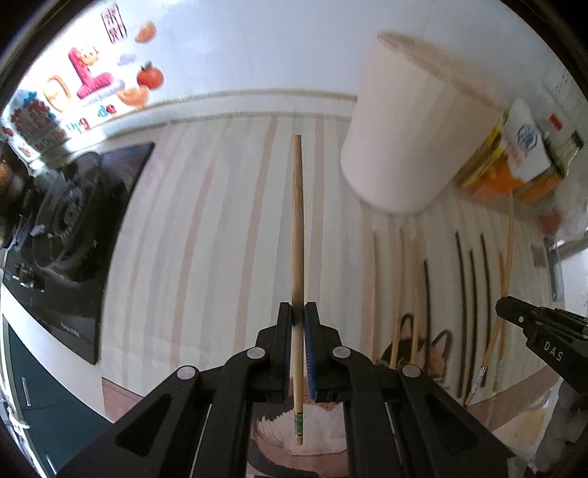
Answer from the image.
1. what is distance of the spot at (x=374, y=267) to the camera
A rough figure will do. Say it as you would aloud.
ten inches
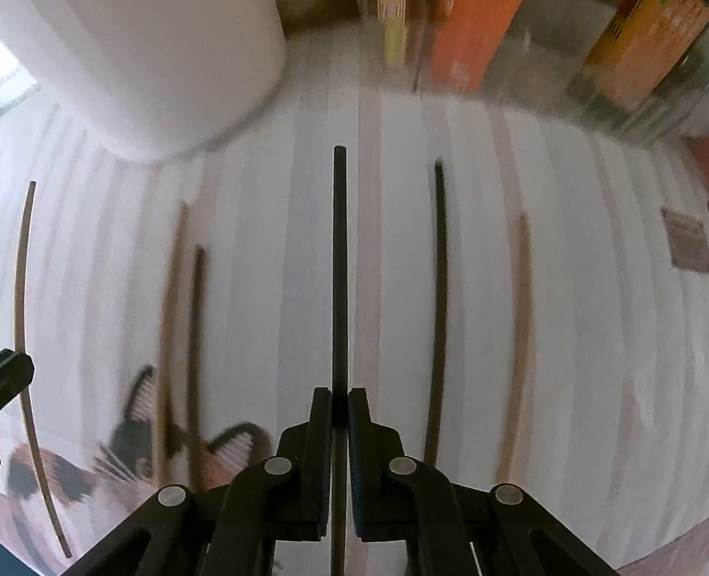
2. what is distance of the spot at (x=141, y=96) to the camera
A rough figure will do. Say it as you would aloud.
four inches
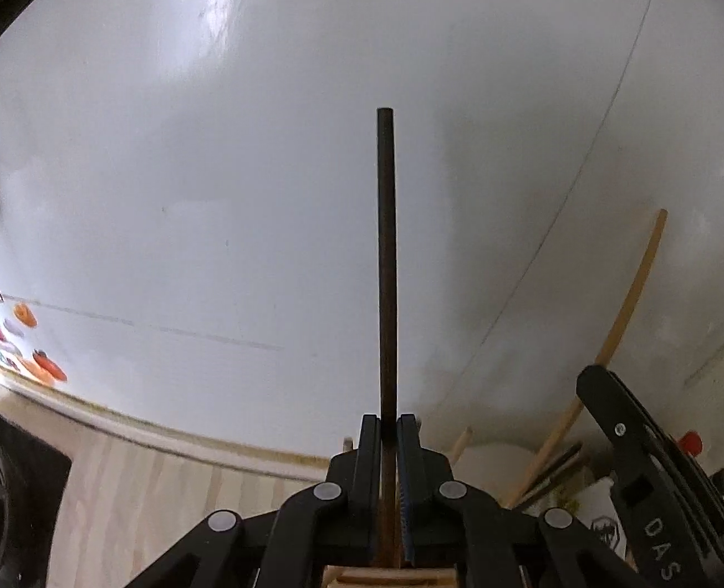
3. what is distance of the spot at (x=192, y=325) to the camera
A rough figure will do. Say it as you would aloud.
eight inches
